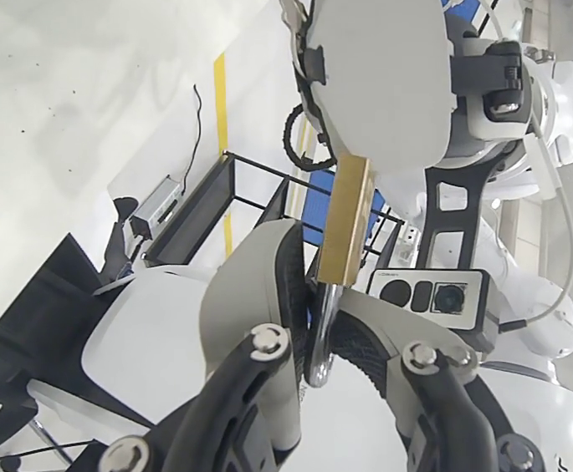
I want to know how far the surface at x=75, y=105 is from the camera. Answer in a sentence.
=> The estimated depth of the surface at x=75, y=105 from the camera is 0.25 m.
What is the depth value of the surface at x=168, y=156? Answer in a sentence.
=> From the look of it, the surface at x=168, y=156 is 1.88 m from the camera.
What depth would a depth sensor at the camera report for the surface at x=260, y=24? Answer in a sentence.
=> The depth of the surface at x=260, y=24 is 2.31 m.
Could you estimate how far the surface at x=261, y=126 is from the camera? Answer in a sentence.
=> The camera sees the surface at x=261, y=126 at a depth of 3.01 m.
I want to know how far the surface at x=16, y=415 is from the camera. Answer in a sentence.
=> The surface at x=16, y=415 lies at roughly 0.89 m from the camera.
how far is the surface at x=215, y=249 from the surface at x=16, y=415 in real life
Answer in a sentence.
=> The real-world distance between the surface at x=16, y=415 and the surface at x=215, y=249 is approximately 2.24 m.
